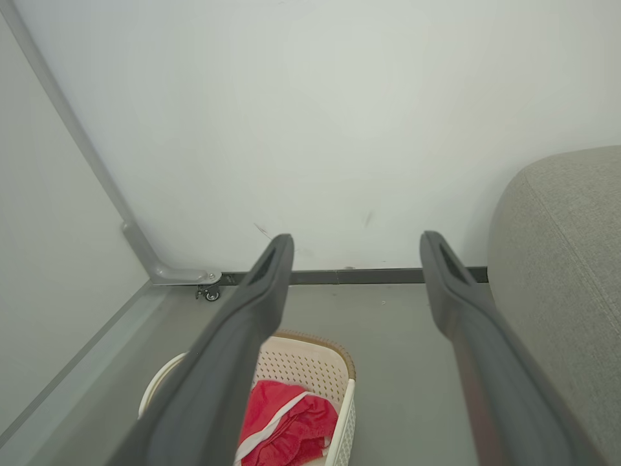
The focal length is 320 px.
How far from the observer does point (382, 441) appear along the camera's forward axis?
50.1 centimetres

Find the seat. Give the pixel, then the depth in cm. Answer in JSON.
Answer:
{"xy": [605, 259], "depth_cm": 25.6}

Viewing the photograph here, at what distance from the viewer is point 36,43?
64.4cm

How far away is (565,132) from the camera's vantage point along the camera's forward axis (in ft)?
1.534

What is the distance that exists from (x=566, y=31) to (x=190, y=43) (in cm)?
58.5

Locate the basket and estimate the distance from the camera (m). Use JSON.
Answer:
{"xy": [308, 362], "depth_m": 0.534}

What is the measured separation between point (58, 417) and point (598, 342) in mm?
914

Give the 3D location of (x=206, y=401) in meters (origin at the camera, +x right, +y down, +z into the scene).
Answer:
(-0.019, 0.031, 0.061)

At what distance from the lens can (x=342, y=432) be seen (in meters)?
0.374

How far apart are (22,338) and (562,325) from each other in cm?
84.7

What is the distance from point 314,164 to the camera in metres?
0.634

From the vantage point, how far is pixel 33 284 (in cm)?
64.3

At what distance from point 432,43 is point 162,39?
1.508 feet

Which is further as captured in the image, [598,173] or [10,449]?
[10,449]

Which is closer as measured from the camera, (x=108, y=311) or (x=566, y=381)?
(x=566, y=381)

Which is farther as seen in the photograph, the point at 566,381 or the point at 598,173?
the point at 598,173

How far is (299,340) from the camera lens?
1.687 feet

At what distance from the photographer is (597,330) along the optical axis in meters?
0.233

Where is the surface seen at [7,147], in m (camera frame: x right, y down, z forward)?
(-0.554, -0.157, 0.609)
